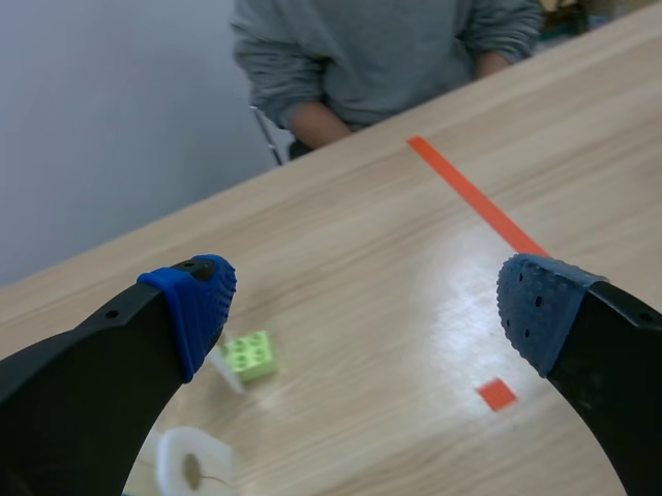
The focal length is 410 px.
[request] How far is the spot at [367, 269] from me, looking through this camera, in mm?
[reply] About 401 millimeters
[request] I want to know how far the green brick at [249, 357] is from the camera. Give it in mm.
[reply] About 343 millimeters
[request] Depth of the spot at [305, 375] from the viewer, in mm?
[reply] About 343 millimeters
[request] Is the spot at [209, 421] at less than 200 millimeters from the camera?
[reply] No
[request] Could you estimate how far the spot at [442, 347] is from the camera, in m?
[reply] About 0.327 meters
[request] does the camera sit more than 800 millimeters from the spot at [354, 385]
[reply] No
